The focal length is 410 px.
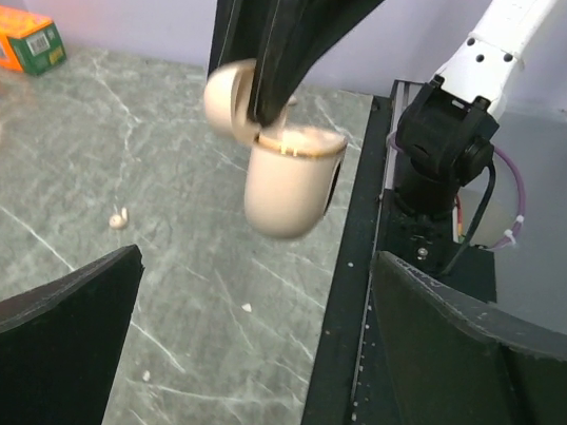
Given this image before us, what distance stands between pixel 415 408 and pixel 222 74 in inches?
4.00

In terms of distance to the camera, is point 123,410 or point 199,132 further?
point 199,132

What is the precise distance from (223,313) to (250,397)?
0.267 ft

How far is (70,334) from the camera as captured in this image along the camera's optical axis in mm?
98

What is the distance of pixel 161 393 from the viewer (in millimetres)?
337

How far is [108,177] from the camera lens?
1.669ft

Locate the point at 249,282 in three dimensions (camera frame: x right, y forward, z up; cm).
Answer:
(-3.5, 41.6, -7.0)

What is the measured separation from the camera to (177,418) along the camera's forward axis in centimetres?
32.5

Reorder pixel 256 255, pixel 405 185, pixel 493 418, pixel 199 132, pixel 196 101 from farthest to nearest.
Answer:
pixel 196 101 → pixel 199 132 → pixel 405 185 → pixel 256 255 → pixel 493 418

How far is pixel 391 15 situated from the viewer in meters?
0.628

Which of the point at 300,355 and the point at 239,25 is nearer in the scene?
the point at 239,25

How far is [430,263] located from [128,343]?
1.007 feet

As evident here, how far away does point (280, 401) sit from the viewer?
1.112 ft

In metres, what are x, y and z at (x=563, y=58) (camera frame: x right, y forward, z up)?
(0.409, 0.608, 0.225)

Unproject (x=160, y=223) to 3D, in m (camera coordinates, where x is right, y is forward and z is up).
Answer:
(-0.139, 0.463, -0.012)

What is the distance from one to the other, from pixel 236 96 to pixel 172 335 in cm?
30.9

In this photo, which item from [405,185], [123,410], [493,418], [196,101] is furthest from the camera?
[196,101]

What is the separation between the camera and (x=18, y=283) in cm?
40.1

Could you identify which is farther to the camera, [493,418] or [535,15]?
[535,15]

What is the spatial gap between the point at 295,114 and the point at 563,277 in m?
0.396

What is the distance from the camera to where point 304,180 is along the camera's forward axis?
0.109 metres

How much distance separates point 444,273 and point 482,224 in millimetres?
99

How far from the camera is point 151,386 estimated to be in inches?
13.41
